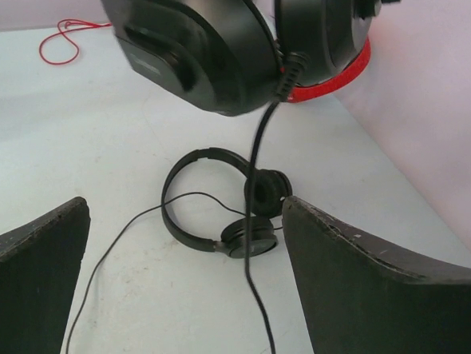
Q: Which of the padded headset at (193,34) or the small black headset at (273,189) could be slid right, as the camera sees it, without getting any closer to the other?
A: the small black headset
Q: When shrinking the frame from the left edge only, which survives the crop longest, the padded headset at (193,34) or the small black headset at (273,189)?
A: the small black headset
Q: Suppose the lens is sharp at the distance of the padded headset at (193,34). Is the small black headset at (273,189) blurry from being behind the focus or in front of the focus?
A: behind the focus
